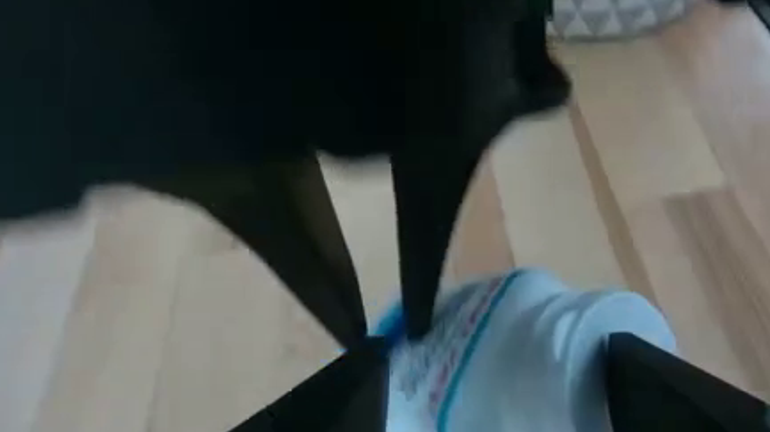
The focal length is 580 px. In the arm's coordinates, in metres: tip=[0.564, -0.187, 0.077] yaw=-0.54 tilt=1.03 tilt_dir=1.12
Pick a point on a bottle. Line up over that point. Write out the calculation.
Bottle: pixel (507, 379)
Where the gripper would land: (496, 389)
Error right in the picture ~ 0.003 m
Error up in the picture ~ 0.002 m
Picture right, in the arm's axes = (cos(yaw), sin(yaw)) = (cos(-0.54), sin(-0.54)) = (0.858, -0.514)
Picture up, in the arm's axes = (-sin(yaw), cos(yaw)) = (0.514, 0.858)
Move = error right * picture right + error up * picture up = 0.003 * (0.858, -0.514) + 0.002 * (0.514, 0.858) = (0.004, 0.000) m
New position = tip + move = (0.564, -0.187) + (0.004, 0.000) = (0.568, -0.187) m
Length of the move = sqrt(0.004**2 + 0.000**2) = 0.004 m
Lined up to begin with (within 0.02 m)? 0.004 < 0.02, so yes
